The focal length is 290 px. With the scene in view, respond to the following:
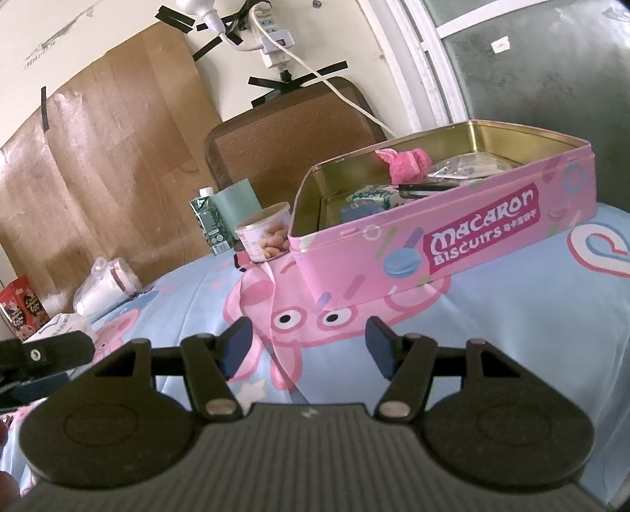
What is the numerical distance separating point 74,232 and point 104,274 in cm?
18.7

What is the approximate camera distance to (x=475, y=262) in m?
0.21

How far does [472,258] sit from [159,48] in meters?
0.68

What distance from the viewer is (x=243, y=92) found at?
1.797 ft

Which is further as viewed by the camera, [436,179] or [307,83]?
[307,83]

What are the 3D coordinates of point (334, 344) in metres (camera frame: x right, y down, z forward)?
(0.019, 0.066, 0.203)

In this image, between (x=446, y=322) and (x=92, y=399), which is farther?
(x=446, y=322)

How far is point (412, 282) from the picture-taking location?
219 mm

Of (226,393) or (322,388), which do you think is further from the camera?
(322,388)

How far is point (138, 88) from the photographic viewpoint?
47.7 centimetres

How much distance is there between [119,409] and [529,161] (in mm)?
438

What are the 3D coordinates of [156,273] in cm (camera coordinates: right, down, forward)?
(-35.6, 4.8, 62.6)

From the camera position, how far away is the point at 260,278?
13.29 inches

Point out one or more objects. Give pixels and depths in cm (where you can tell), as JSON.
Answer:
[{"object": "red box", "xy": [24, 311]}, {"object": "pink plush toy", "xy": [406, 164], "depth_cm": 34.8}, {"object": "pink biscuit tin", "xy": [453, 232], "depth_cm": 19.7}, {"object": "small snack can", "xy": [268, 232], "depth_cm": 37.9}, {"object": "green carton", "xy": [213, 221], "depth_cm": 54.9}]

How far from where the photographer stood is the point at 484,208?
18.5 cm

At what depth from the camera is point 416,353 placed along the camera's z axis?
7.9cm

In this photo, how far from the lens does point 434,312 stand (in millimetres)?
186

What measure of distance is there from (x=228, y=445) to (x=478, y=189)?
0.21m
